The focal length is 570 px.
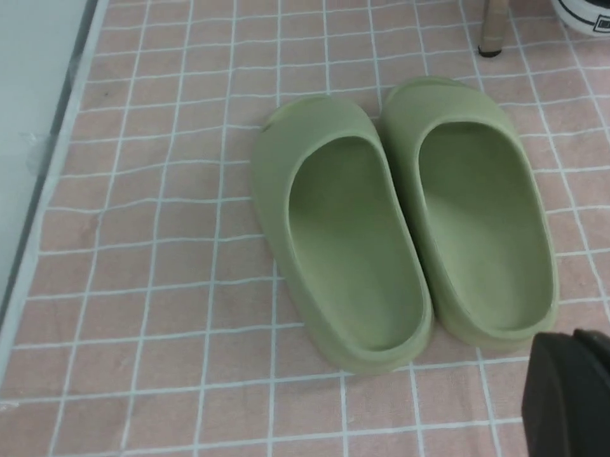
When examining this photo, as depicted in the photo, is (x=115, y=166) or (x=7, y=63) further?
(x=7, y=63)

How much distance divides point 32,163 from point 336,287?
1.100ft

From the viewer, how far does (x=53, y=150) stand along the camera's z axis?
1.845 feet

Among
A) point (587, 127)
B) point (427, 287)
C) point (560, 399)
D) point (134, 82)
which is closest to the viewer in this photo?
point (560, 399)

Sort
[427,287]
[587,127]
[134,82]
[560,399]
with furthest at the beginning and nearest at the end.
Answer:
1. [134,82]
2. [587,127]
3. [427,287]
4. [560,399]

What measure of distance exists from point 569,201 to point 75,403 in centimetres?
39.9

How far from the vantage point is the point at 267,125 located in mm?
508

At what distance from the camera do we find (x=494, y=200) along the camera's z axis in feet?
1.402

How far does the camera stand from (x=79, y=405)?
41.0cm

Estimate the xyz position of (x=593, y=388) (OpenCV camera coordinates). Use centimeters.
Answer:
(4.8, 2.7, 9.2)

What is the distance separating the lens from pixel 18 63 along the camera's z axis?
0.654 m

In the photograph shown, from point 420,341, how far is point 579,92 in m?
0.299

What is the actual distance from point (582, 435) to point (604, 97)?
502mm

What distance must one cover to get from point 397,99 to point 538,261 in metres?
0.175

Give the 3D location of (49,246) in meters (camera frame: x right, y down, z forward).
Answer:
(-0.210, 0.015, 0.493)

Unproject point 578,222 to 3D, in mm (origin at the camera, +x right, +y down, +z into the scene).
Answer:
(214, -5, 436)

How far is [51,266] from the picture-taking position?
18.98 inches

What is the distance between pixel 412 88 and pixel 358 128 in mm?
97

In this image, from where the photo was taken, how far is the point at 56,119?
0.594m

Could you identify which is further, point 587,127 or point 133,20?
point 133,20

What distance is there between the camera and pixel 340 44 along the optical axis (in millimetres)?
590

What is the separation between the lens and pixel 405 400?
37.8 cm

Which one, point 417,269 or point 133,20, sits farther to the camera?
point 133,20
